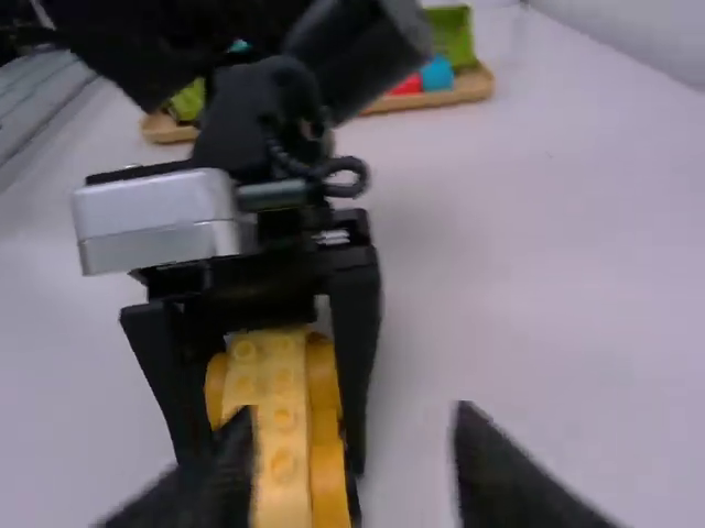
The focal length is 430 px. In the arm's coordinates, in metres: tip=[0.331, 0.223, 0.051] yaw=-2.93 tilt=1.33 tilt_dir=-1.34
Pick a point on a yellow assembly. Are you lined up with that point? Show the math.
Yellow assembly: at (281, 430)
Where the gripper would land if lowered straight down: below the image
Gap right in the image ≈ -0.030 m
Gap up in the image ≈ 0.030 m
Image right, in the arm's axes = (cos(yaw), sin(yaw)) = (cos(-2.93), sin(-2.93)) = (-0.978, -0.210)
Image up, in the arm's axes = (-sin(yaw), cos(yaw)) = (0.210, -0.978)
Move = gap right * image right + gap up * image up = -0.030 * (-0.978, -0.210) + 0.030 * (0.210, -0.978) = (0.036, -0.023) m
Target = tip + move = (0.331, 0.223) + (0.036, -0.023) = (0.367, 0.200) m
Length of the move = sqrt(0.036^2 + (-0.023)^2) = 0.043 m
Lined up (within 0.02 m)? 0.043 >= 0.02, so no
